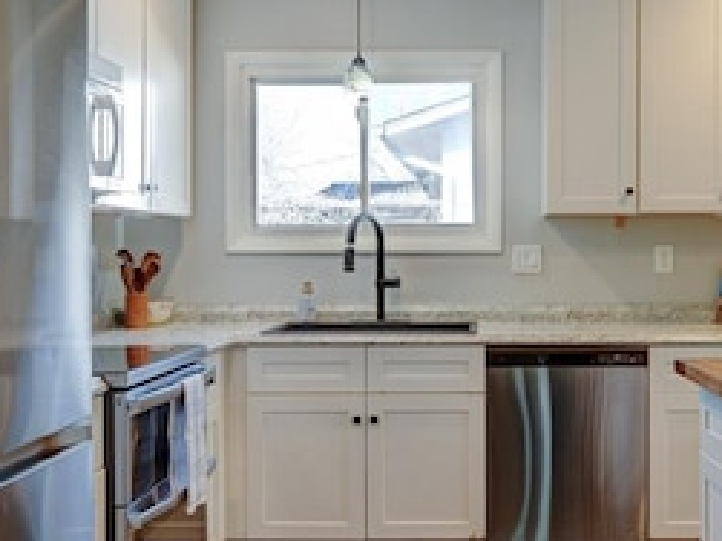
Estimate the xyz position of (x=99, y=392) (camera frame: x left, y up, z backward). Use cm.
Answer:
(61, -29, -220)

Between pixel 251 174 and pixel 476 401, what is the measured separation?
1.47m

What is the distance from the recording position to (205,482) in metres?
2.81

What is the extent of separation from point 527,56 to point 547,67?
0.35 meters

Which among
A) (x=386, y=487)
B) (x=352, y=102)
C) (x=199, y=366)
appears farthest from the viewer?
(x=352, y=102)

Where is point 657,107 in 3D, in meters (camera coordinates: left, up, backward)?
(-1.18, 0.64, -3.38)

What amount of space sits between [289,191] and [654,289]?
5.47 feet

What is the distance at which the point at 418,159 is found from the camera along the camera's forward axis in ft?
12.8

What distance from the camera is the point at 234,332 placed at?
137 inches

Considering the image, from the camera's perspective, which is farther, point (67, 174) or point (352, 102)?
point (352, 102)

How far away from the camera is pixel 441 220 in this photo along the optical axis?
3882 millimetres

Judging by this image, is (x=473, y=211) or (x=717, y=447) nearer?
(x=717, y=447)

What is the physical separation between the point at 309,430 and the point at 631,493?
1.22 m

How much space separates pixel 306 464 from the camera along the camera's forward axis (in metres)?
3.34

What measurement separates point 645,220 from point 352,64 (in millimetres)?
1419

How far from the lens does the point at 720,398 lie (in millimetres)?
2093

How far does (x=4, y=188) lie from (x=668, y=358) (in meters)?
2.41

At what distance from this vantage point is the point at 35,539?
1591mm

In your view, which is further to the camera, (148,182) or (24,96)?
(148,182)

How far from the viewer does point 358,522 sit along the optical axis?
10.8 ft

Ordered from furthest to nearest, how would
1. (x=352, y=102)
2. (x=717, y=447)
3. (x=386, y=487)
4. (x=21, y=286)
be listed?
(x=352, y=102) > (x=386, y=487) > (x=717, y=447) > (x=21, y=286)

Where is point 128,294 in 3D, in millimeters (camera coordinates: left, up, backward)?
(905, -100, -3640)

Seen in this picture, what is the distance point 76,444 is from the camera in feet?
5.67
